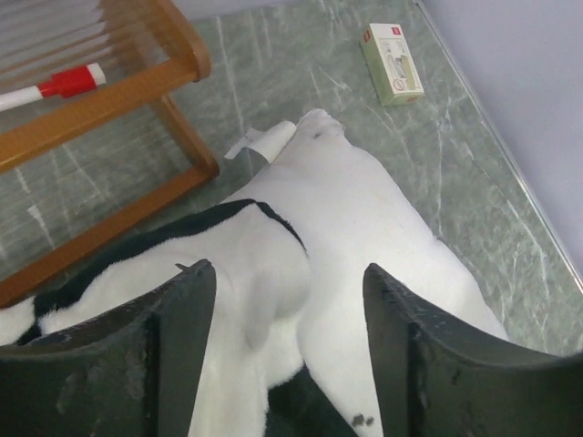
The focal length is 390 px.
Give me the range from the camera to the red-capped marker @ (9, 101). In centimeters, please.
25
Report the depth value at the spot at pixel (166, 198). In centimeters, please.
41
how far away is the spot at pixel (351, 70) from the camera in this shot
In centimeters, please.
55
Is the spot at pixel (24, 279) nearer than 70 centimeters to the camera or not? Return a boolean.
true
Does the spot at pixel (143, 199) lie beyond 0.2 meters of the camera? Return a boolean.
true
